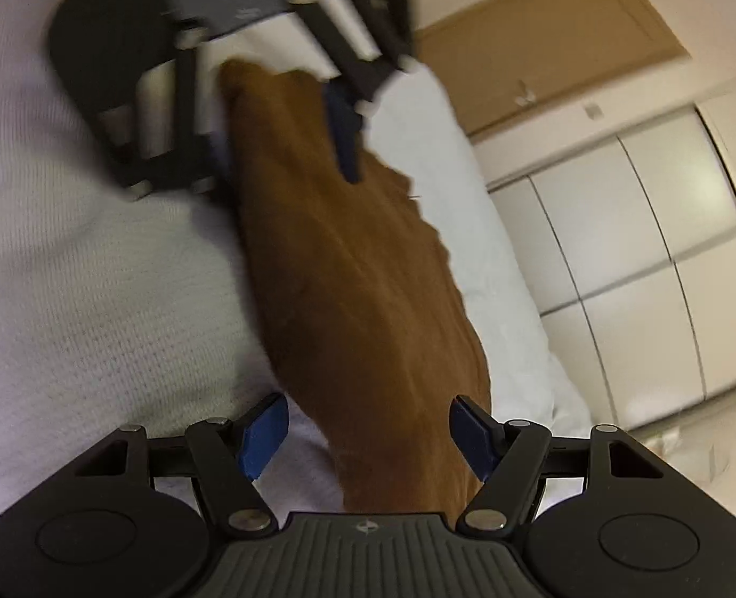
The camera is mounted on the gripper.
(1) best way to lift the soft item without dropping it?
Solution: pinch a thick fold, lift slowly
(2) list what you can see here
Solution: Brown fabric, white bedding, two black grippers with blue tips, a brown door-like panel and white panels with dark lines.
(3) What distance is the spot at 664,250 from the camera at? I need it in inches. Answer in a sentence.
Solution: It's roughly 69.6 inches from the lens.
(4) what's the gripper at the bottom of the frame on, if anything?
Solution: part of the brown fabric
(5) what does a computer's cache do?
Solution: It keeps frequently used data somewhere fast so it can be fetched again quickly.
